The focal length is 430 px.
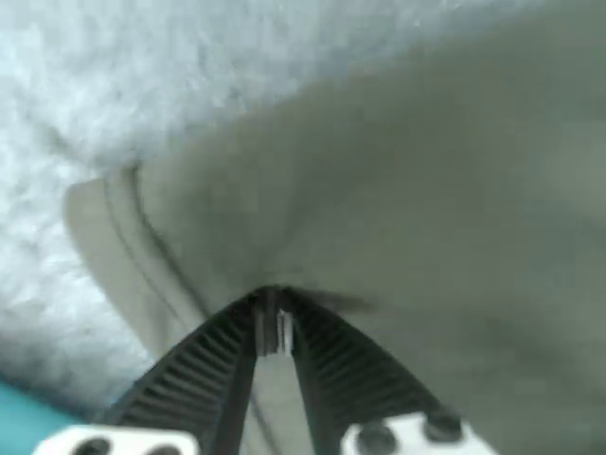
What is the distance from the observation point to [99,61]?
4.32 inches

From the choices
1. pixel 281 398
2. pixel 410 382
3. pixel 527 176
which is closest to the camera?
pixel 410 382

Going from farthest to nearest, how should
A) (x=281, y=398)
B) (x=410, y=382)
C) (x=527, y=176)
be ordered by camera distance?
(x=281, y=398)
(x=527, y=176)
(x=410, y=382)

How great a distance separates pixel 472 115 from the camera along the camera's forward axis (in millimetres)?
106

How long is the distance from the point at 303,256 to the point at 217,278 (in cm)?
2.5

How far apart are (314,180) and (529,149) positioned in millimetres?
55

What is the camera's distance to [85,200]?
11.6 cm

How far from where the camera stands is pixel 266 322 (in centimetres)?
12.0

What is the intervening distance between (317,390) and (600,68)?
0.327 ft

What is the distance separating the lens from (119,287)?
0.397 ft

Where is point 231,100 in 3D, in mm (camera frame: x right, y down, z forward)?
(-18, -33, 112)

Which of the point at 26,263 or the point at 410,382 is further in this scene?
the point at 26,263

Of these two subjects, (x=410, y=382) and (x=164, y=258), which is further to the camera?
(x=164, y=258)

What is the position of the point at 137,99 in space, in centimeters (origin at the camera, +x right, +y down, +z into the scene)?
(-4.3, -3.4, 11.2)

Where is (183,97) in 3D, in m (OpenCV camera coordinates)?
(-0.031, -0.034, 0.112)

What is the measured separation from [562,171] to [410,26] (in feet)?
0.175

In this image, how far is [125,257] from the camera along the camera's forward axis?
0.115m

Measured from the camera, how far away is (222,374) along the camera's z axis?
0.097 m

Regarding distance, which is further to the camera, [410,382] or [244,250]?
[244,250]

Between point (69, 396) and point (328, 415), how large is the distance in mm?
97

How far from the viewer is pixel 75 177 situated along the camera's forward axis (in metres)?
0.118

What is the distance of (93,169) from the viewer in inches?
4.62

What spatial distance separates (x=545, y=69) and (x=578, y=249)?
0.160ft
